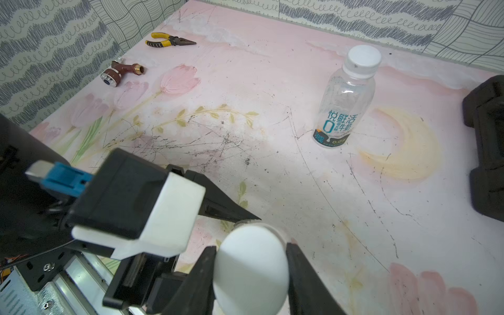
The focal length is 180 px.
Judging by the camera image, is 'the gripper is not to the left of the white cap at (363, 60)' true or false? false
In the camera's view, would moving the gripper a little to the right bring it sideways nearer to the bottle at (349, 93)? yes
